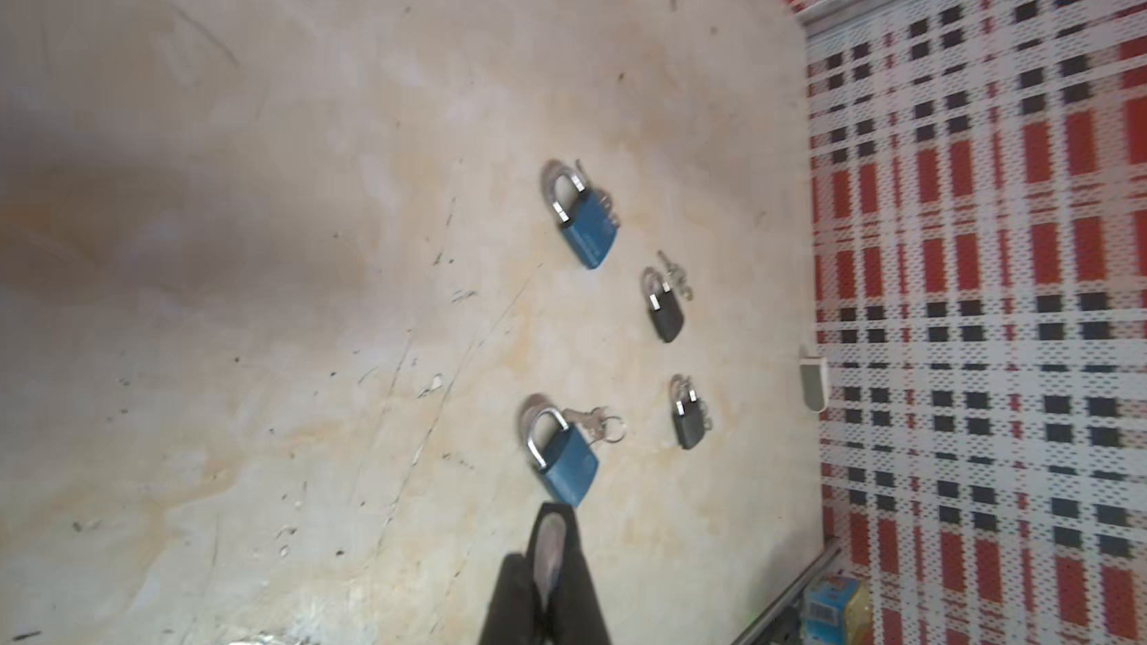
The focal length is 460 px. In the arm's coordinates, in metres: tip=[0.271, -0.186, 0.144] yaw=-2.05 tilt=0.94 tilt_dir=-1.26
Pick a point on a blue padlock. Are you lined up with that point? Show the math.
Blue padlock: at (589, 224)
Where the gripper would land if it went straight down: (310, 488)
Offset right in the image ≈ 0.154 m
Offset up in the image ≈ 0.135 m
Image right, in the arm's axes = (cos(yaw), sin(yaw)) = (cos(-2.05), sin(-2.05)) = (-0.461, -0.887)
Image up, in the arm's axes = (-sin(yaw), cos(yaw)) = (0.887, -0.461)
Move = offset right × image right + offset up × image up = 0.154 × (-0.461, -0.887) + 0.135 × (0.887, -0.461) = (0.049, -0.199) m
Goal = tip + move = (0.271, -0.186) + (0.049, -0.199) = (0.320, -0.385) m
Distance to move = √(0.049² + (-0.199)²) = 0.205 m
Lined up (within 0.02 m)? 0.205 ≥ 0.02, so no
